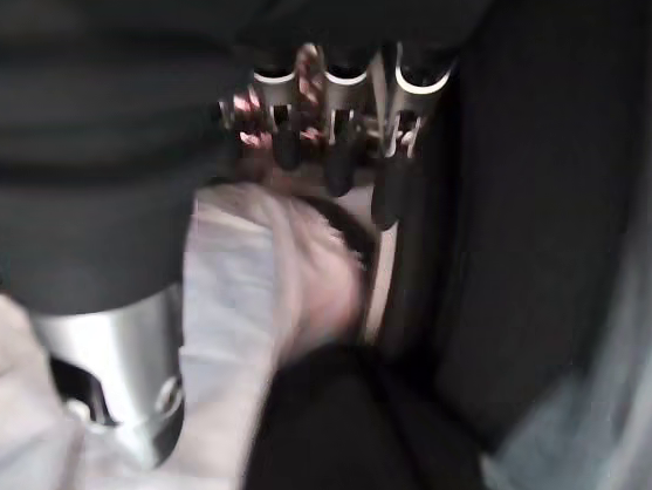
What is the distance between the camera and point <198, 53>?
49 millimeters
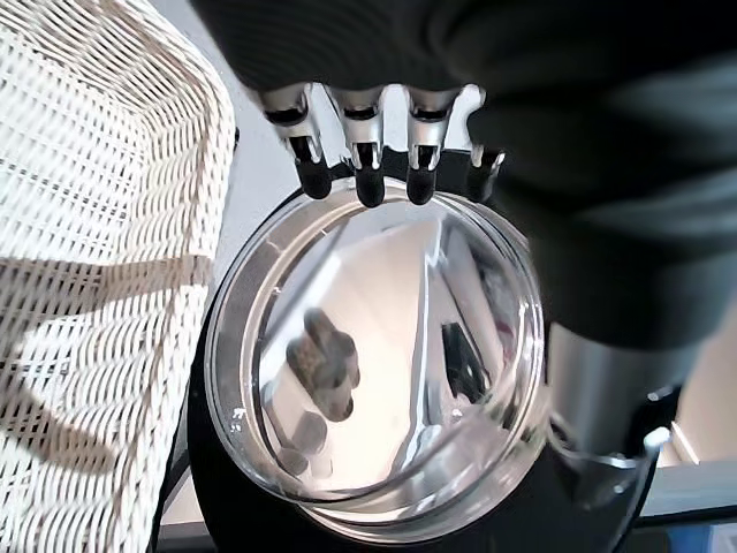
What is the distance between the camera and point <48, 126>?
217 millimeters
